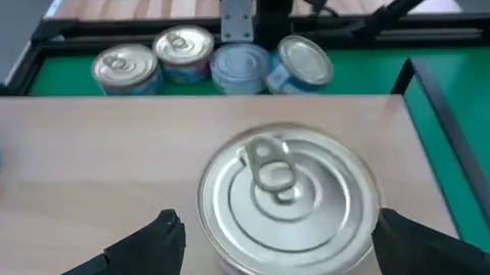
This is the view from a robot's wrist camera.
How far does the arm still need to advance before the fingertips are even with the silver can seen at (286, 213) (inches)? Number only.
1.5

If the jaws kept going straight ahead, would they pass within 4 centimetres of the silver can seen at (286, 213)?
yes

